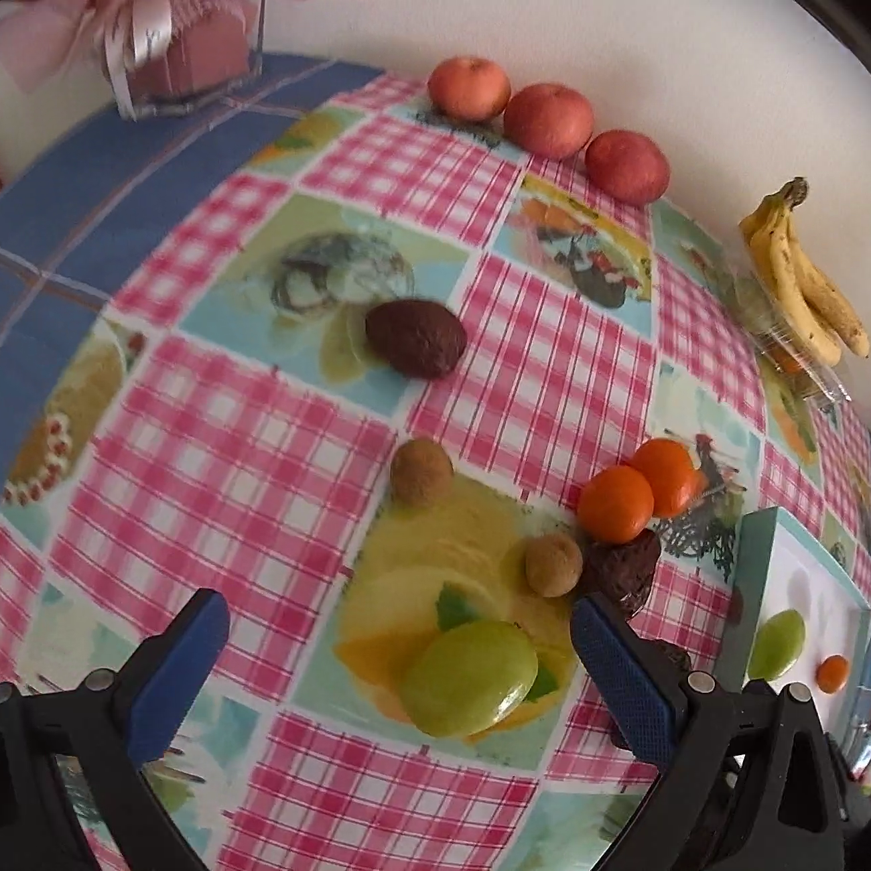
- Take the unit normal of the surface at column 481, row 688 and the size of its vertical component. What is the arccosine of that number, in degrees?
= 9
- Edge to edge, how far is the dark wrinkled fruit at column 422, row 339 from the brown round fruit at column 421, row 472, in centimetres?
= 2.9
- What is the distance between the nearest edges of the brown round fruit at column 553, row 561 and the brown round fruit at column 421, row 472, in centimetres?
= 4.1
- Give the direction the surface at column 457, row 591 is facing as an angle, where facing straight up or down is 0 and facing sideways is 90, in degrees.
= 0
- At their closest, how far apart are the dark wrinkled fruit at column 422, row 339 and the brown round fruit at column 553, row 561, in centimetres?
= 7.6
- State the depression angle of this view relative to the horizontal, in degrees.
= 66
